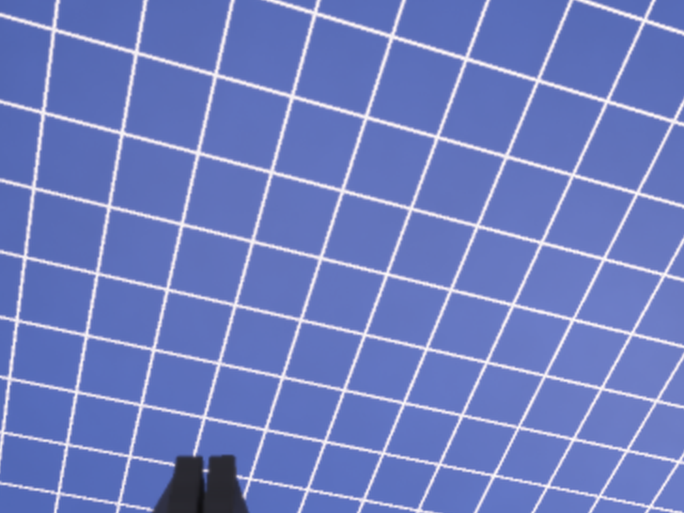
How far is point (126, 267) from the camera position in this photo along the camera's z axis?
21.0 centimetres

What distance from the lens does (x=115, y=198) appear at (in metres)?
0.202

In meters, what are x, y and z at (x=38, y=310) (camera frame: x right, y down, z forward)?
(-0.104, 0.018, 0.211)

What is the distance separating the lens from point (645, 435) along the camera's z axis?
26.6 cm

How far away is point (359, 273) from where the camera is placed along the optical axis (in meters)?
0.224

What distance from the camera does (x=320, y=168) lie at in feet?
0.688

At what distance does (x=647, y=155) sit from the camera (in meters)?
0.226

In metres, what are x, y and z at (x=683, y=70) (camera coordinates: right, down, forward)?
(0.103, -0.056, 0.218)

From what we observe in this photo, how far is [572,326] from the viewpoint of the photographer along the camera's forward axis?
244 mm

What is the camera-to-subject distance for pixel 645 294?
0.244 m

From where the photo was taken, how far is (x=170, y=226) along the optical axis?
0.683ft

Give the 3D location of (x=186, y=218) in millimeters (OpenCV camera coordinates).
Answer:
(-51, -12, 208)
